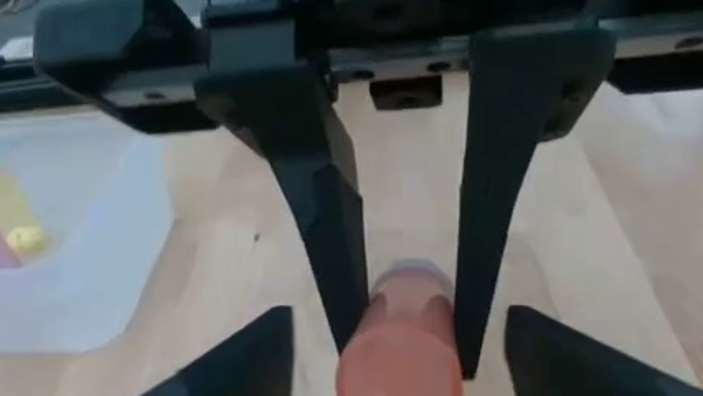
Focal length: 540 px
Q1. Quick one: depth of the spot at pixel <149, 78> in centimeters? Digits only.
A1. 14.6

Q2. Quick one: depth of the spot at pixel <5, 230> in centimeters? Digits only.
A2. 31.7

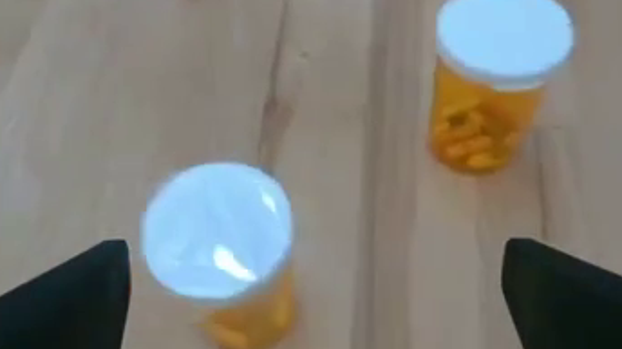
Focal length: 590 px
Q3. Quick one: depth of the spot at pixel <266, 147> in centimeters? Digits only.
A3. 26.2

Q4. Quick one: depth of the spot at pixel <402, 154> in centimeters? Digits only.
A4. 25.7

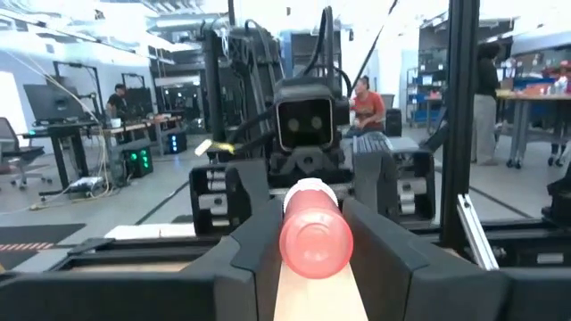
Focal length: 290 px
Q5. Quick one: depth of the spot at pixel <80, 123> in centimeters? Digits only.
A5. 377.3

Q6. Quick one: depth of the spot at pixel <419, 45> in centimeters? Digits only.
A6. 534.0

